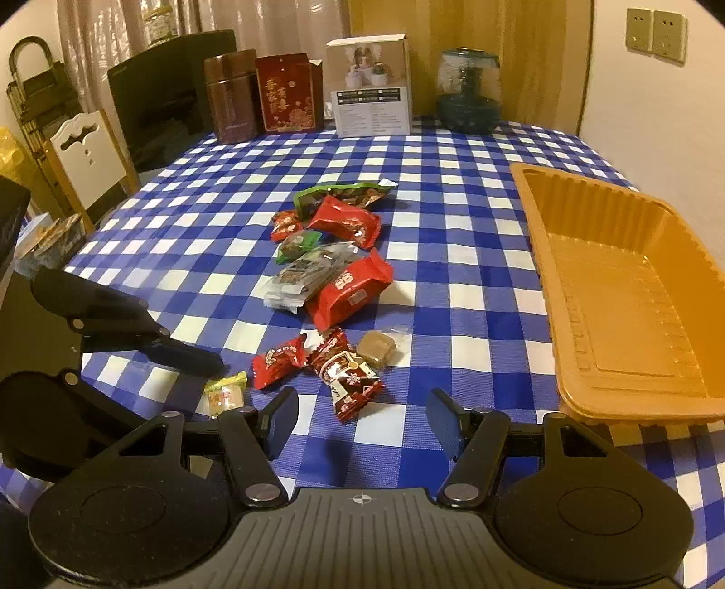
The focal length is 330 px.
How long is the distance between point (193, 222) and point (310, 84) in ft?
1.15

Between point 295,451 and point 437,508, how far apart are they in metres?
0.14

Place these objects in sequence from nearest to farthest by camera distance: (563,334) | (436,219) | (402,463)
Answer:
1. (563,334)
2. (402,463)
3. (436,219)

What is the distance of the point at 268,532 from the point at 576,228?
36.9cm

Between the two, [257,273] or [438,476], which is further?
[257,273]

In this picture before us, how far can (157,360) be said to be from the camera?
0.18 m

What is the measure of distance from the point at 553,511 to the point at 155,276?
366 mm

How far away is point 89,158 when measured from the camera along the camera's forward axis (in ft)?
3.19

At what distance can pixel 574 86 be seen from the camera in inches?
19.43

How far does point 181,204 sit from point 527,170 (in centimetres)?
43.9

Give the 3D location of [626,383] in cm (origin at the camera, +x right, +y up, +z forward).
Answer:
(19.2, -5.1, 18.4)

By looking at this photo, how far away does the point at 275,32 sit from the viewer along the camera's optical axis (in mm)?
1087

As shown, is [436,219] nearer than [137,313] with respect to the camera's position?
No

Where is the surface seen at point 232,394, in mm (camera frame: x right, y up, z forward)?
(-81, -52, 199)

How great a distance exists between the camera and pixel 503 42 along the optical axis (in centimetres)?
46.7

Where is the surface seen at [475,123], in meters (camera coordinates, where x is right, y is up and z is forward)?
(0.204, 0.337, 0.510)

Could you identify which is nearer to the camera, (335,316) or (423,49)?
(335,316)

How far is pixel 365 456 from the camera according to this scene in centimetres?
17.5

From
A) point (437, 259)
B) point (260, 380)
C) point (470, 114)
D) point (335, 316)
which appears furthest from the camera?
point (470, 114)

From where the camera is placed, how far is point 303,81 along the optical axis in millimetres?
505

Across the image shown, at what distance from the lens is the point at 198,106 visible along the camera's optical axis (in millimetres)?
685

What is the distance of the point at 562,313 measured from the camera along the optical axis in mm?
154

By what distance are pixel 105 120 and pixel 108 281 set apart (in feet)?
4.50
